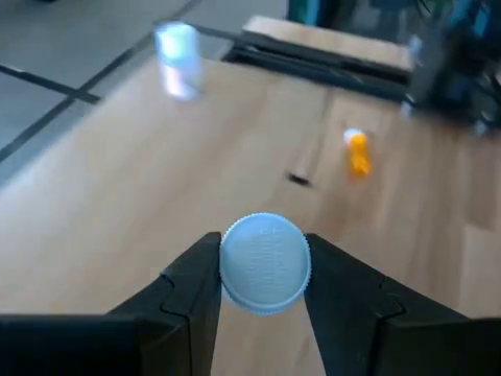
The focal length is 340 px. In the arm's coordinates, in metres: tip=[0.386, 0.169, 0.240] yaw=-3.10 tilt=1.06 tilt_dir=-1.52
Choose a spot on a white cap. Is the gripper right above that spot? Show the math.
White cap: at (265, 250)
Spot straight below the gripper: (267, 249)
Offset right in the image ~ -0.002 m
Offset up in the image ~ -0.008 m
Image right, in the arm's axes = (cos(yaw), sin(yaw)) = (cos(-3.10), sin(-3.10)) = (-0.999, -0.042)
Image up, in the arm's axes = (-sin(yaw), cos(yaw)) = (0.042, -0.999)
Move = offset right * image right + offset up * image up = -0.002 * (-0.999, -0.042) + (-0.008) * (0.042, -0.999) = (0.002, 0.008) m
Goal = tip + move = (0.386, 0.169) + (0.002, 0.008) = (0.388, 0.177) m
Distance to move = sqrt(0.002**2 + 0.008**2) = 0.008 m
Lined up (within 0.02 m)? 0.008 < 0.02, so yes
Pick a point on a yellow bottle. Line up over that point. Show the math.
Yellow bottle: at (355, 139)
Spot straight below the gripper: (267, 249)
Offset right in the image ~ 0.151 m
Offset up in the image ~ 0.307 m
Image right, in the arm's axes = (cos(yaw), sin(yaw)) = (cos(-3.10), sin(-3.10)) = (-0.999, -0.042)
Image up, in the arm's axes = (-sin(yaw), cos(yaw)) = (0.042, -0.999)
Move = offset right * image right + offset up * image up = 0.151 * (-0.999, -0.042) + 0.307 * (0.042, -0.999) = (-0.138, -0.313) m
Goal = tip + move = (0.386, 0.169) + (-0.138, -0.313) = (0.248, -0.144) m
Distance to move = sqrt((-0.138)**2 + (-0.313)**2) = 0.342 m
Lined up before the move (within 0.02 m)? 0.342 >= 0.02, so no
